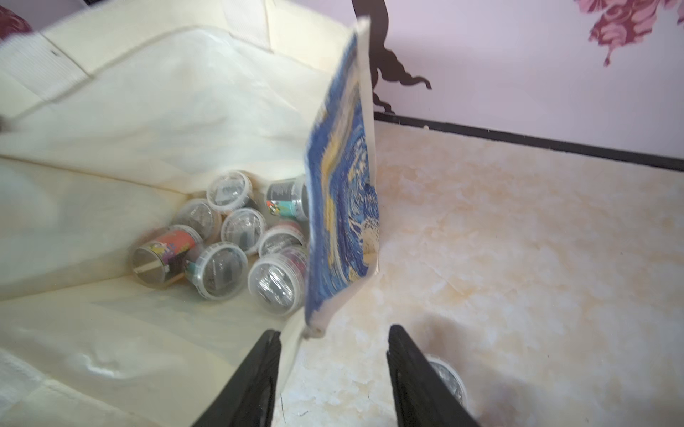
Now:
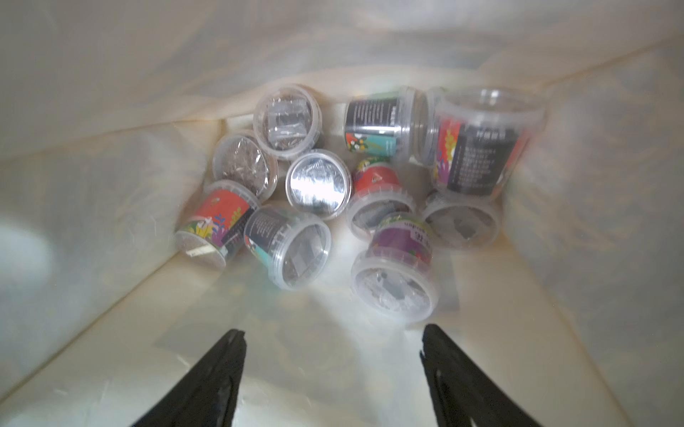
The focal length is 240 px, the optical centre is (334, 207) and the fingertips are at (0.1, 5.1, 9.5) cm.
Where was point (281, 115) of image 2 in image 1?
[226, 187]
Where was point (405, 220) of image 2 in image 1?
[297, 249]
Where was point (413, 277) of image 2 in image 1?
[288, 273]
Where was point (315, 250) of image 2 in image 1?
[234, 274]
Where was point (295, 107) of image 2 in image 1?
[236, 183]
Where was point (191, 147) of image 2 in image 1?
[163, 201]
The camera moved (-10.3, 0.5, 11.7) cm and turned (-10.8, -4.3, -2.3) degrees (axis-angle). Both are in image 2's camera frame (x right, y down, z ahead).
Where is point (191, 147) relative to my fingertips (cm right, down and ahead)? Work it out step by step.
Same point in image 1: (163, 201)
Lens distortion: small, but non-square pixels can throw off triangulation
Depth by eye ~ 25.5 cm
Right of the camera ~ -15.2 cm
Down from the camera ~ -6.0 cm
Offset = (right, down, depth) - fingertips = (-15.2, -6.0, 25.5) - (0.1, 5.1, 9.5) = (-15.3, -11.1, 16.0) cm
Between the fingers? no
